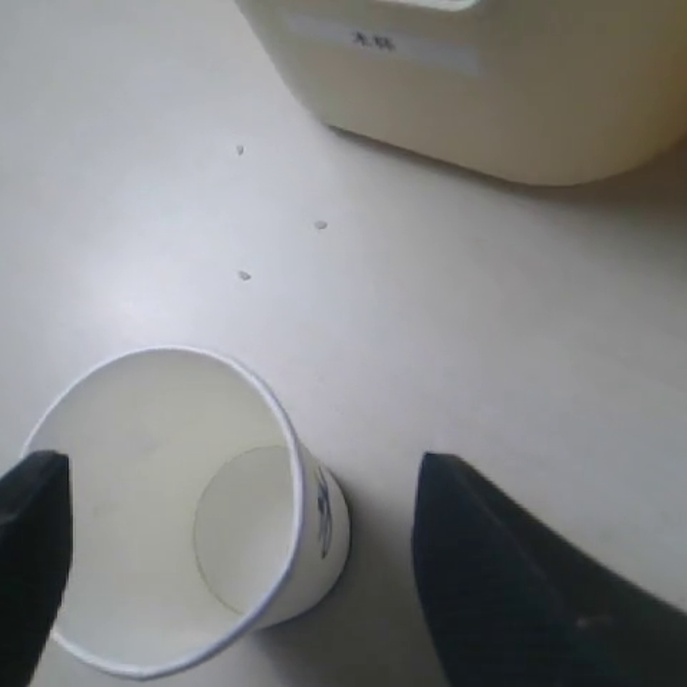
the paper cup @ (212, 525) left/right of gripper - Left
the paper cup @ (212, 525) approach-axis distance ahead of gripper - 10.0 centimeters
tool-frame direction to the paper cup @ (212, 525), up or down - Down
